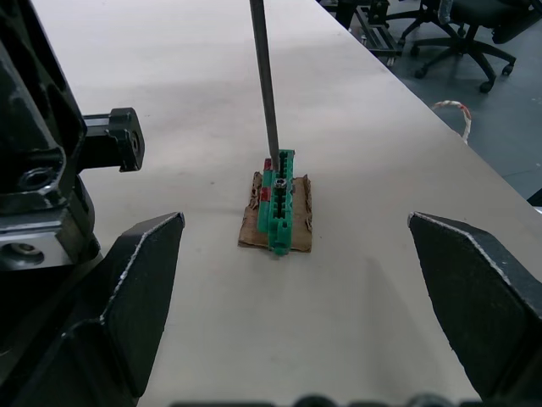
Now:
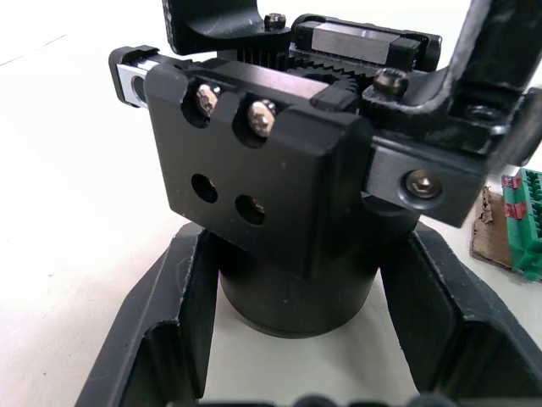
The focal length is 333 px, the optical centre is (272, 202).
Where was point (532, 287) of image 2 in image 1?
[286, 257]
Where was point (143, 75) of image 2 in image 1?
out of view
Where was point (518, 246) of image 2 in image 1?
[264, 228]
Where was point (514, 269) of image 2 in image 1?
[269, 247]
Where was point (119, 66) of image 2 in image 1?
out of view
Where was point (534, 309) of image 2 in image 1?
[285, 277]
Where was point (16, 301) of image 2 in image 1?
out of view
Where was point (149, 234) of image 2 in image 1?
out of view
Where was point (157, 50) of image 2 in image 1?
out of view
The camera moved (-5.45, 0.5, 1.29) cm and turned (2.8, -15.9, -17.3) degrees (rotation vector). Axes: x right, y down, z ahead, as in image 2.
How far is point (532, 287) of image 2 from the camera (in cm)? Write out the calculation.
Match in image 1: (286, 257)
Lens distortion: small
Without the rotation = (286, 257) rotated by (-2.8, 15.9, 17.3) degrees = (360, 293)
Shift in x = 360 - 532 = -172 px
Pixels from centre = 360 - 272 = 88 px
Depth = (focal length · move right - pixels from centre · move ahead) / shift = (333 · (-5.45) - 88 · 1.29) / (-172) = (-1814.85 - 113.52) / (-172) = -1928.37 / (-172) = 11.2 cm
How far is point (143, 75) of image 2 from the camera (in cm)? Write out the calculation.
Match in image 1: out of view, so can't triangulate
Depth ≈ 6.7 cm
